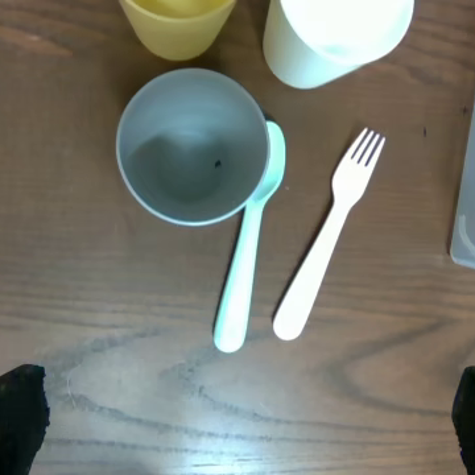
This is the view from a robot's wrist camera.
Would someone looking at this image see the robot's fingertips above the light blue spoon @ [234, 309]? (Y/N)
N.
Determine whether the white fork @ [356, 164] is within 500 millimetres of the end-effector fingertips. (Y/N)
Y.
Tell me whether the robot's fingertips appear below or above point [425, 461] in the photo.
Above.
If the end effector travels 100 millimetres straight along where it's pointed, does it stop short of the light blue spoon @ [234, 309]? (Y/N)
Y.
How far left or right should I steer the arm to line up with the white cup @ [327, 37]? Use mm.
right: 44
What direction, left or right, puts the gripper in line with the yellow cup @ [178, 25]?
left
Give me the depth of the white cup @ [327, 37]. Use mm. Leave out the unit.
222
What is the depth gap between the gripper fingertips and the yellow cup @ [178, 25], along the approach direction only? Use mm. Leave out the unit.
173
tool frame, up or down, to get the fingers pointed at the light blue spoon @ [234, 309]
down
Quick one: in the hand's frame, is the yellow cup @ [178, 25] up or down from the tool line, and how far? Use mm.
up: 74
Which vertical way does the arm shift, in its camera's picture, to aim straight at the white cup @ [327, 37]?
up
